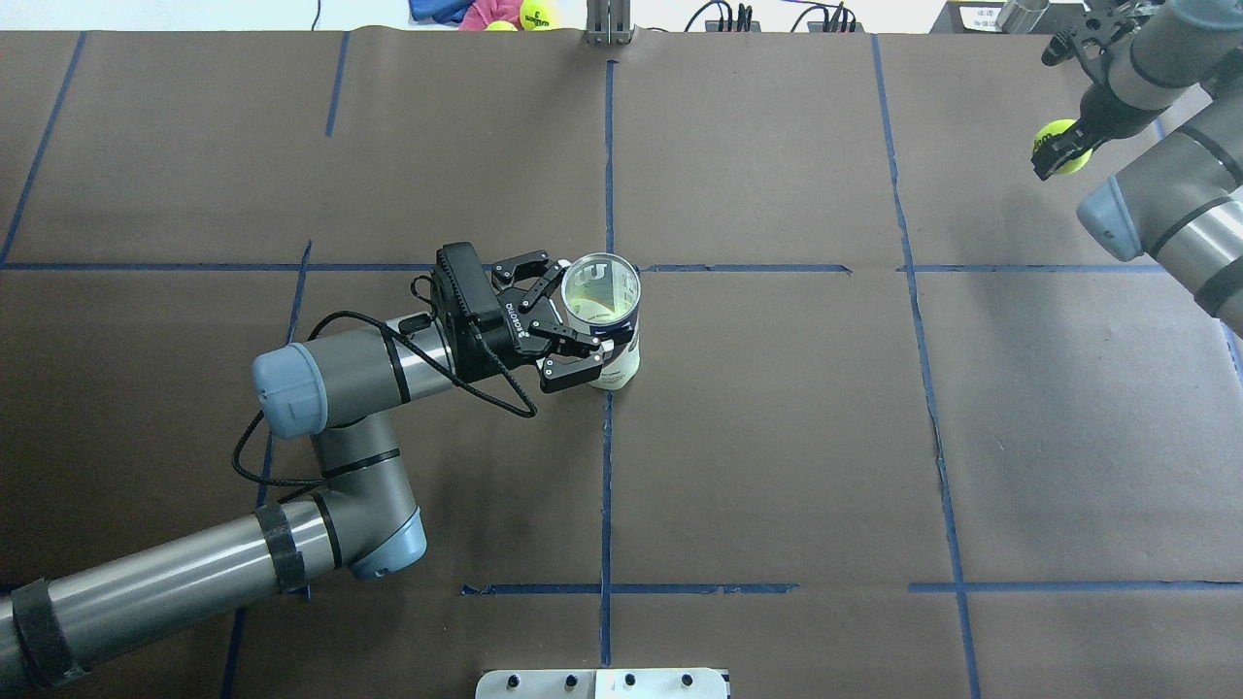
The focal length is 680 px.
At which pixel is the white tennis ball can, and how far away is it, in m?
(602, 291), 0.740 m
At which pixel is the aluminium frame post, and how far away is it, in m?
(608, 21), 0.990 m
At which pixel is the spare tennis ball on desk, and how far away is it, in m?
(535, 15), 1.121 m
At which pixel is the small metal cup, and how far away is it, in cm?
(1014, 16), 107.8 cm
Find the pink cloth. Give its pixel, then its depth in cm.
(481, 14), 115.9 cm
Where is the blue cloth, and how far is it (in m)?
(449, 12), 1.171 m
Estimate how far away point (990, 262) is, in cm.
90.3
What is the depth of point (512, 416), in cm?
82.3
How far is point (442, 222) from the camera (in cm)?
92.2
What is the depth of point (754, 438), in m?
0.820
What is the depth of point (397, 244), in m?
0.906
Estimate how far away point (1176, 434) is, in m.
0.824
